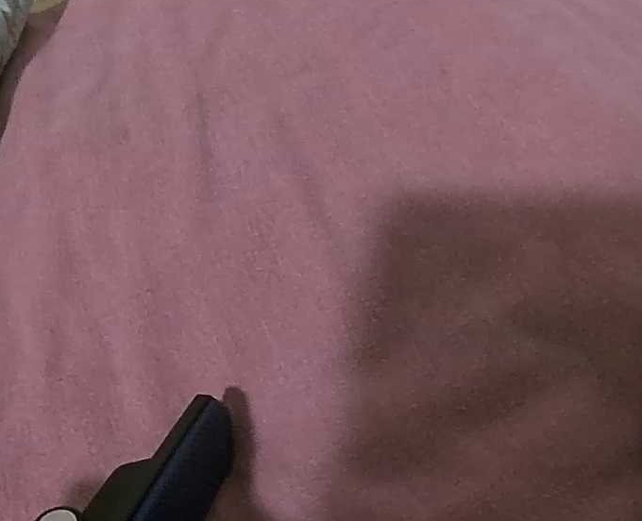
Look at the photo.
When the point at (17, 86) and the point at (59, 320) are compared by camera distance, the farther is the point at (17, 86).
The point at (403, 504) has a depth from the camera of 0.094 m.
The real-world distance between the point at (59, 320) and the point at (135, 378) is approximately 0.027 m.
